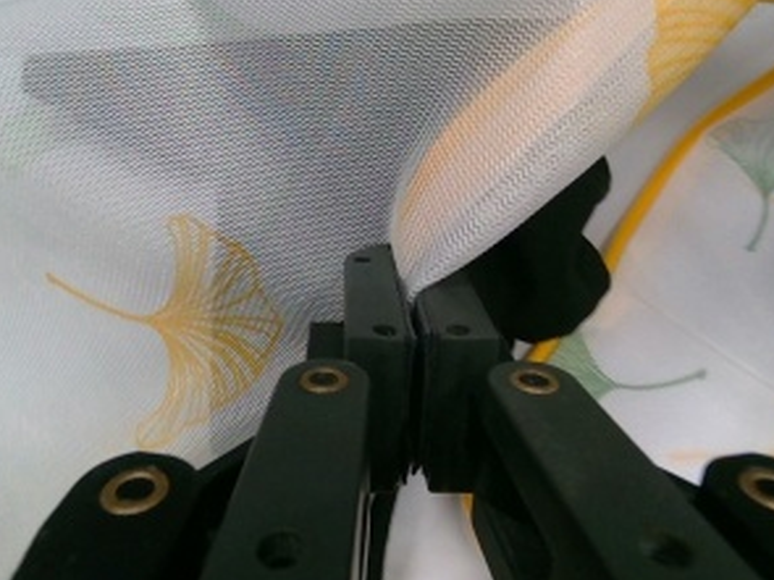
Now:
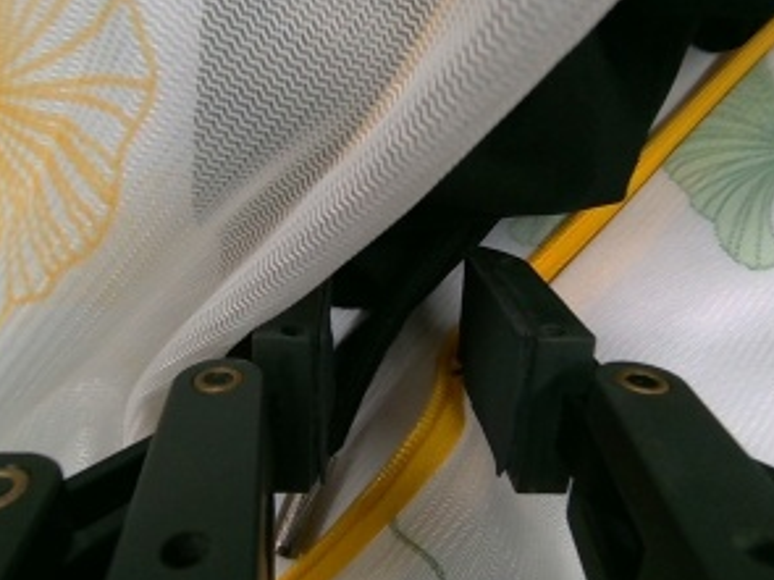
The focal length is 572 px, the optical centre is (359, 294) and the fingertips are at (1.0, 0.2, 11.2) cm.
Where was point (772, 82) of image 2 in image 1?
[582, 340]
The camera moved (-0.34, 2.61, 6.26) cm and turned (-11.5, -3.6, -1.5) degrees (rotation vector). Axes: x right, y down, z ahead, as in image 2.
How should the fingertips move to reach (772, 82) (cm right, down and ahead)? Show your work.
Match in image 1: (582, 340)
Lens distortion: small
With the camera's turn undone = (582, 340) rotated by (11.5, 3.6, 1.5) degrees = (626, 231)
Disparity in y = 231 - 82 = 149 px
Pixels from centre = 231 - 294 = -63 px
Depth = (focal length * move down - pixels from centre * move ahead) / disparity = (572 * 2.61 - (-63) * 6.26) / 149 = (1492.92 - (-394.38)) / 149 = 1887.3 / 149 = 12.7 cm
Right of the camera = (x - centre x) * depth / focal length = (772 - 359) * 12.7 / 572 = 9.2 cm
Down from the camera = (y - centre y) * depth / focal length = (82 - 294) * 12.7 / 572 = -4.7 cm
From the fingertips = (right, down, depth) - fingertips = (9.2, -4.7, 12.7) - (1.0, 0.2, 11.2) = (8.2, -4.9, 1.5) cm
Would closing now pinch that exact spot? no
